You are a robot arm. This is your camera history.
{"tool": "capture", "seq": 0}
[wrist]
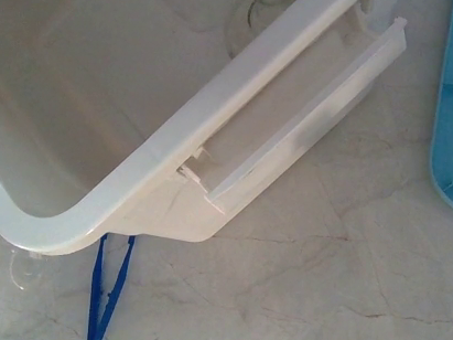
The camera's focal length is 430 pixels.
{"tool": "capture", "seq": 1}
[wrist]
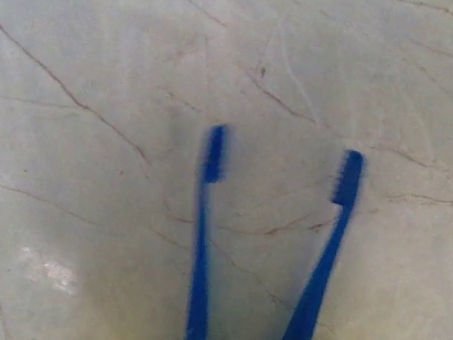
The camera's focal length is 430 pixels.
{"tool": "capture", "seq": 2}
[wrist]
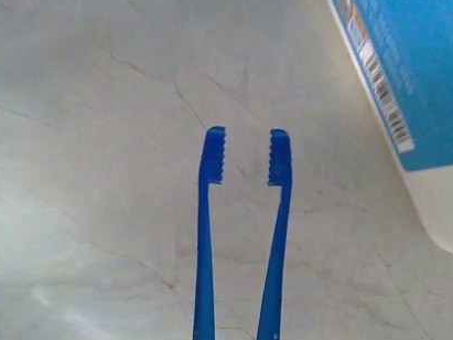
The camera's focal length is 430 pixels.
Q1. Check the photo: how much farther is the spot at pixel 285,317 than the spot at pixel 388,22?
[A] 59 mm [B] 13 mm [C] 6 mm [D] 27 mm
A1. A

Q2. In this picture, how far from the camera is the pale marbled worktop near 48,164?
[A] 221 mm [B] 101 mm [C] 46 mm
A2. A

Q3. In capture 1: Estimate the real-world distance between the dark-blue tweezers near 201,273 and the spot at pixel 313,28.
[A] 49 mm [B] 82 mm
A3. A

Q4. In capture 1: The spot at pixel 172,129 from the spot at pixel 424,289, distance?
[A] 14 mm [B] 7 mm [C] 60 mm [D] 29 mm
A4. C

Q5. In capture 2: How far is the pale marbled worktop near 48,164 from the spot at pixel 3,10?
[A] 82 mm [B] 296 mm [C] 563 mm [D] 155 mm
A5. A

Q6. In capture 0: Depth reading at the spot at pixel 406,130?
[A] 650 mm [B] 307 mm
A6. B

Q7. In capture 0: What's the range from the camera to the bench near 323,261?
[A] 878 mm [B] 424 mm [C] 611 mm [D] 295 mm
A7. D

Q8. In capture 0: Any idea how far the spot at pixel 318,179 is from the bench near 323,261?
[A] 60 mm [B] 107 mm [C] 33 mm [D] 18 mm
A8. A

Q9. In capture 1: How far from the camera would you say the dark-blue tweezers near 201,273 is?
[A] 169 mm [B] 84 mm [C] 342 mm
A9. B

